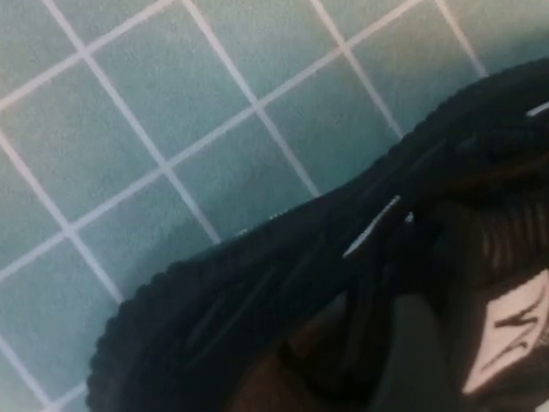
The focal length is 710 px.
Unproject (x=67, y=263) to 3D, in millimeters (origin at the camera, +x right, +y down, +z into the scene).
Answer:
(-73, 20, 257)

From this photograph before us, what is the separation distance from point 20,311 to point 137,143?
7.1 centimetres

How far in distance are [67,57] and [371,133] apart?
113mm

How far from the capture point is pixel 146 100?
0.853ft

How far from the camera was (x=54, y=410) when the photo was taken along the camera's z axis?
0.843 ft

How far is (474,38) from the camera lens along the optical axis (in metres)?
0.28

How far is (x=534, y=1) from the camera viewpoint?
0.28m

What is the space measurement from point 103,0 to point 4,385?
5.48 inches

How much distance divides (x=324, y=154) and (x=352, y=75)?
0.03 m

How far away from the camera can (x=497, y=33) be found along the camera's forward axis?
0.907ft

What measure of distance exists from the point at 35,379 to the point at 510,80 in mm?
202

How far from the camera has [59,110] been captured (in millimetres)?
256

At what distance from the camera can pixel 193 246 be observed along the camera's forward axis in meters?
0.26

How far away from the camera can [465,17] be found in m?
0.28

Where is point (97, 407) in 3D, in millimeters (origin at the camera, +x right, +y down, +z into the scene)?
(-61, 70, 249)

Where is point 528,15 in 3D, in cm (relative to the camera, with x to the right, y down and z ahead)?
(9.9, -7.4, 27.8)

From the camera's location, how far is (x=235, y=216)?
264 millimetres

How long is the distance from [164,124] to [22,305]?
0.264ft
